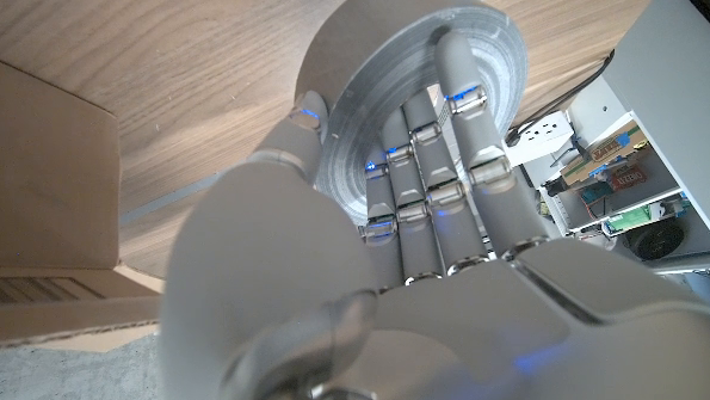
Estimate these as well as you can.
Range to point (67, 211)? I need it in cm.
18.9 cm
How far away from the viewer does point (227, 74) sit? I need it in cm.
24.2 cm
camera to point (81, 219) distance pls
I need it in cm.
19.5 cm
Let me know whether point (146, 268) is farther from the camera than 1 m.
no
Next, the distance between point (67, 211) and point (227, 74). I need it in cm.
15.1 cm
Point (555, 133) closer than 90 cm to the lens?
yes
